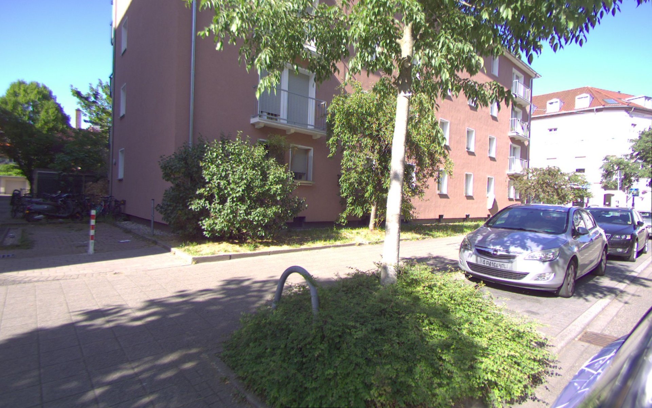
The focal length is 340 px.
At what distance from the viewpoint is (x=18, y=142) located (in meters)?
36.4

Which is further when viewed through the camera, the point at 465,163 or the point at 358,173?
the point at 465,163

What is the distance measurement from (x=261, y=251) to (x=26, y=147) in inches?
1670

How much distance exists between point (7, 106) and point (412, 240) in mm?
45854

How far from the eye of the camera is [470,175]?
72.6 feet

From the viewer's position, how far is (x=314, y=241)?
31.7ft

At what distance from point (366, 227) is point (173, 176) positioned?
7363mm

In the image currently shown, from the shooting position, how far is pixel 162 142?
34.8 ft

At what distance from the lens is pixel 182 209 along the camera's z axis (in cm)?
825

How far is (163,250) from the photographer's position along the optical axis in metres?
7.83

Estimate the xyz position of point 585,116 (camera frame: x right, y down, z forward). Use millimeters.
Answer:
(29738, -9077, 38006)

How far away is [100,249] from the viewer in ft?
25.5

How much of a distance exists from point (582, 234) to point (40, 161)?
47940 millimetres

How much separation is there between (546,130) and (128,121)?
146 ft

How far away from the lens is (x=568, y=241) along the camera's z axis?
5450 millimetres

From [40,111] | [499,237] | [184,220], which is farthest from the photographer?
[40,111]

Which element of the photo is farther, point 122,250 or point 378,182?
point 378,182

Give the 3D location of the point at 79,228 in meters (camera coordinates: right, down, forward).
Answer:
(-8.30, 0.93, 11.55)

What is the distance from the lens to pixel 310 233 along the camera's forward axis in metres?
10.6

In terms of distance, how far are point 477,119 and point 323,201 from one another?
46.4 feet

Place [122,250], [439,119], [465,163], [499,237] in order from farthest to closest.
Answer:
[465,163], [122,250], [499,237], [439,119]

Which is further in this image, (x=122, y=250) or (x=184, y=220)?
(x=184, y=220)

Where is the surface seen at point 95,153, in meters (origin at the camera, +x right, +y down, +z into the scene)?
(-14.19, -2.80, 21.15)
